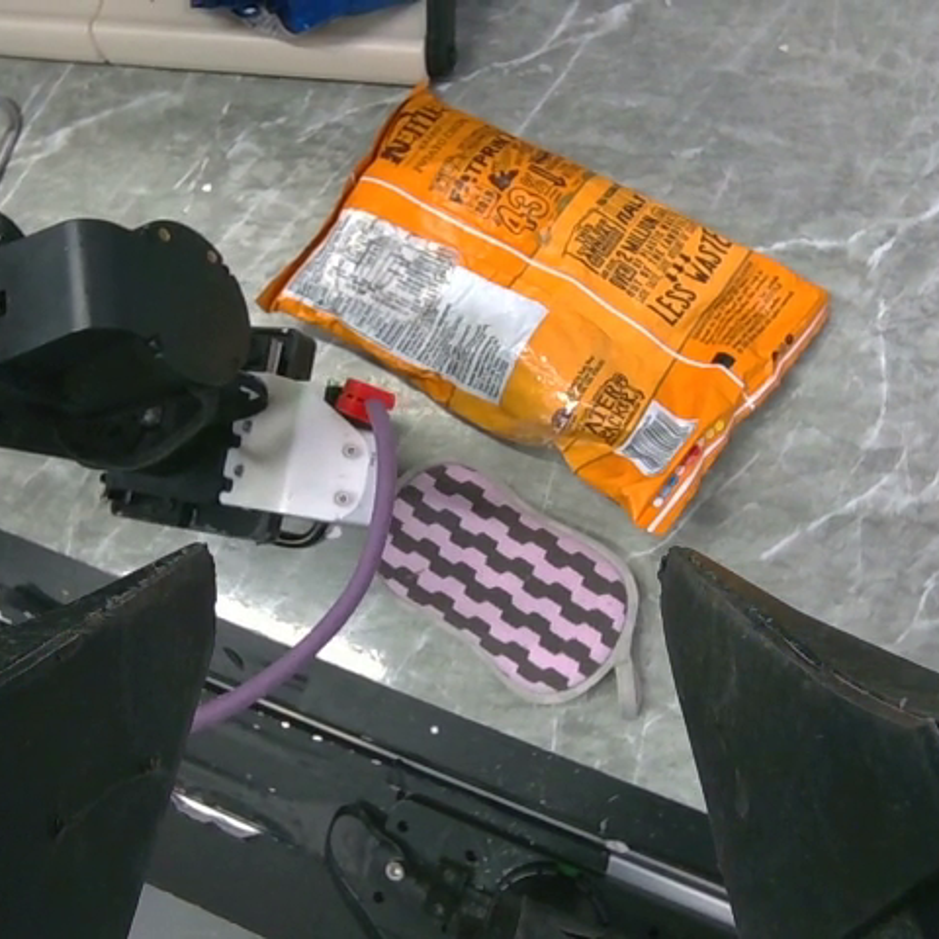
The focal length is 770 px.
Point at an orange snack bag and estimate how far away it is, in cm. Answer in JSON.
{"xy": [554, 304], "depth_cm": 41.6}
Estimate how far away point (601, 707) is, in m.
0.422
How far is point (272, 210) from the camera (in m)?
0.494
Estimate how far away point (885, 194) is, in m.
0.434
